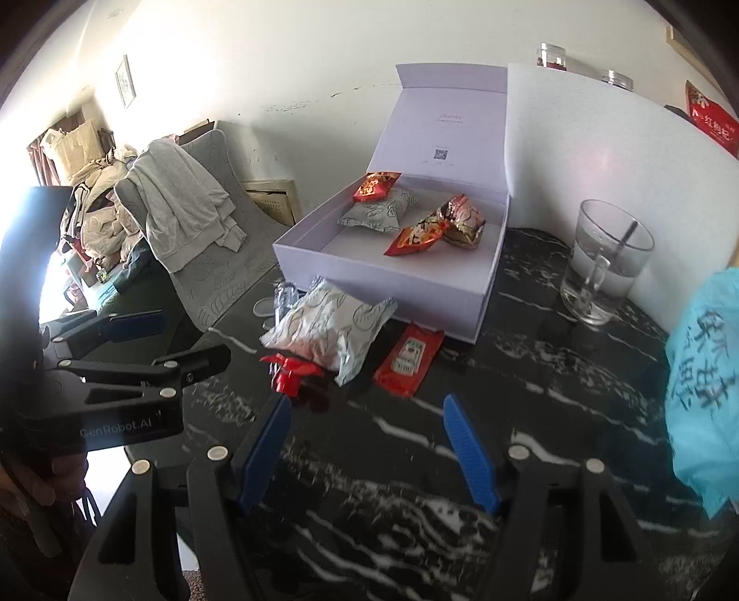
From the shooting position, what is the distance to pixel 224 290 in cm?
77.1

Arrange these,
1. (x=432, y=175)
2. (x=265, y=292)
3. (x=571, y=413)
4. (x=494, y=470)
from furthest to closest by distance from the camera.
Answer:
(x=432, y=175)
(x=265, y=292)
(x=571, y=413)
(x=494, y=470)

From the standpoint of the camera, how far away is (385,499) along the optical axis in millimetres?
169

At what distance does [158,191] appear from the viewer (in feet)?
2.021

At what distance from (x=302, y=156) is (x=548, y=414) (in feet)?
2.992

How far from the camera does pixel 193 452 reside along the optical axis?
0.659ft

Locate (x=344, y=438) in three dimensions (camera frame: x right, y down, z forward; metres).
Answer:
(-0.017, 0.091, 0.204)

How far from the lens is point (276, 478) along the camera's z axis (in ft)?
0.607

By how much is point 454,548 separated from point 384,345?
0.181 metres

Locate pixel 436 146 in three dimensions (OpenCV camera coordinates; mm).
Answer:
(106, -266, 369)

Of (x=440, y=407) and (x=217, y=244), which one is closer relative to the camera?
(x=440, y=407)

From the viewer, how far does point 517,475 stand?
62mm

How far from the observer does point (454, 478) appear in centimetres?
17.2

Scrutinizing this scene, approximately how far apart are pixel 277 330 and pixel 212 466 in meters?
0.184

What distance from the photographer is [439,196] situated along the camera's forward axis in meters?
0.382

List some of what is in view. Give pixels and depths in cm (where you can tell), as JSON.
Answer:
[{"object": "blue plastic bag", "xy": [707, 384]}, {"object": "open white box", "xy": [384, 282], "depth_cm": 24.8}, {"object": "spoon", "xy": [605, 261], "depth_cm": 17.2}, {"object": "white snack bag", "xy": [330, 331], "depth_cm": 22.1}, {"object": "red ketchup sachet", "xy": [407, 358], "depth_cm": 23.6}, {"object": "small red clip", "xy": [289, 372], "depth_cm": 22.4}]

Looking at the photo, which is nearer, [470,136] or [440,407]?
[440,407]

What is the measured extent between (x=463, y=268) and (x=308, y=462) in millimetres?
257
